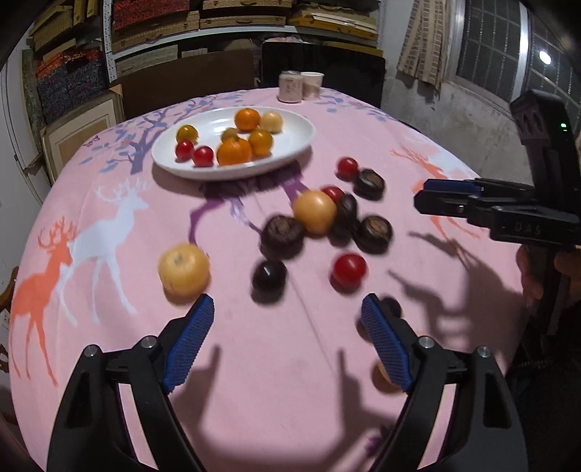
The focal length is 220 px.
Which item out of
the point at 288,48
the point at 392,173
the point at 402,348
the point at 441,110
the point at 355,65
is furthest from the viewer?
the point at 355,65

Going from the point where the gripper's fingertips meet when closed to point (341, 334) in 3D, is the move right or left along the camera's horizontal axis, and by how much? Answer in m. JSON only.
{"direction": "right", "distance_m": 0.042}

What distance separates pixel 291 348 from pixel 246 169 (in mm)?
187

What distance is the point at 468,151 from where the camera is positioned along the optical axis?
3.394ft

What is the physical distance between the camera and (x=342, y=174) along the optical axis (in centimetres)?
28.8

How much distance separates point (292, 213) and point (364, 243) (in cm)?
8.4

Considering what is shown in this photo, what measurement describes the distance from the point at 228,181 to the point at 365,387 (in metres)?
0.27

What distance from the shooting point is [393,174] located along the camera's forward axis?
1.017 feet

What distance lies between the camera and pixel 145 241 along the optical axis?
204 mm

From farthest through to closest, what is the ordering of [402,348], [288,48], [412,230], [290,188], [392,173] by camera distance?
[288,48] > [392,173] > [290,188] > [412,230] > [402,348]

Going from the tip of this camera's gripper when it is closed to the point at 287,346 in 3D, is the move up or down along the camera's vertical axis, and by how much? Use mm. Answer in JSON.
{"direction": "down", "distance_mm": 44}

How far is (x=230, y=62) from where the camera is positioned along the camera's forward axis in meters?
1.01

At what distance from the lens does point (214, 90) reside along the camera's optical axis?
3.605 feet

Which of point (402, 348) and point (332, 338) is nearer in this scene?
point (402, 348)

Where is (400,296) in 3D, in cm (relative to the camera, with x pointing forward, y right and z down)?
(17.9, 10.2, 5.2)

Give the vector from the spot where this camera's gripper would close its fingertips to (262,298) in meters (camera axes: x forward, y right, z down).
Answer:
(0.045, -0.020, 0.013)

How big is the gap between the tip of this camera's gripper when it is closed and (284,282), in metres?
0.04

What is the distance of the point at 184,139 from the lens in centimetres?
30.8

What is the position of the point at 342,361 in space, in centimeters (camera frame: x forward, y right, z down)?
(14.3, 4.1, 8.9)

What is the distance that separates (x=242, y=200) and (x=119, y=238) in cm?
15.3

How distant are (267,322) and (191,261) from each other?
75mm

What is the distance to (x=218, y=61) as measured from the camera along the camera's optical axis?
976 mm

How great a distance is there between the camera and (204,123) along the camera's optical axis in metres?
0.37

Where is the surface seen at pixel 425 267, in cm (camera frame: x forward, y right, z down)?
(19.9, 14.4, 2.9)

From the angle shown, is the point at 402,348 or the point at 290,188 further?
the point at 290,188

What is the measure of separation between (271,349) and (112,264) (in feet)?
0.57
